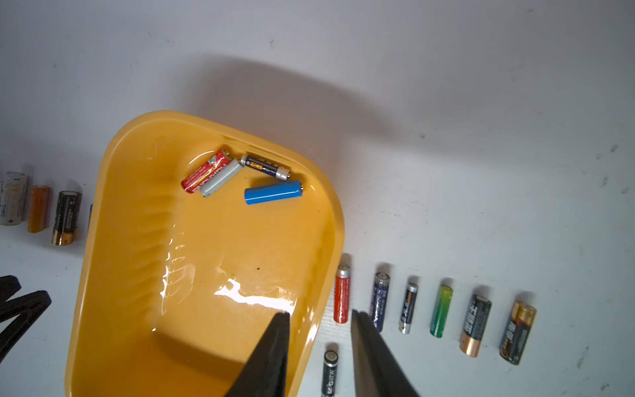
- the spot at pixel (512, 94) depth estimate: 0.181m.
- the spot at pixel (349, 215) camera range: 0.199m.
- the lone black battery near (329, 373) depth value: 0.203m.
